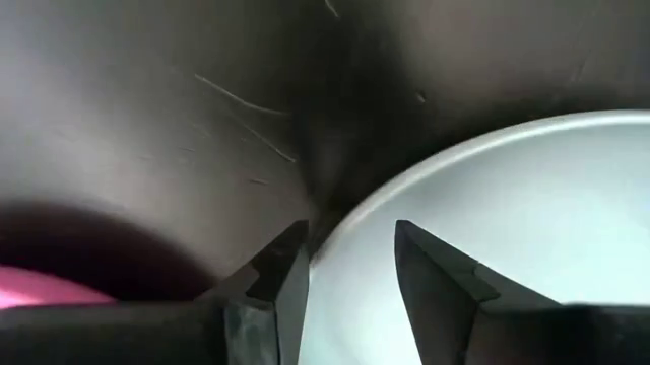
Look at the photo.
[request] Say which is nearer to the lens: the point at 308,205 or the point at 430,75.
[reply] The point at 430,75.
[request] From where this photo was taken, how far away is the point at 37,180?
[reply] 0.133 m.
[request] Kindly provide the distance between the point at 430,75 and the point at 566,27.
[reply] 0.037 m.
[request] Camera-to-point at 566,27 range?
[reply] 0.089 m.
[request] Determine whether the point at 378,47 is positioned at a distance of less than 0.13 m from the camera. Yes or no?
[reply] Yes.
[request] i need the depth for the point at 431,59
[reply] 0.096 m.
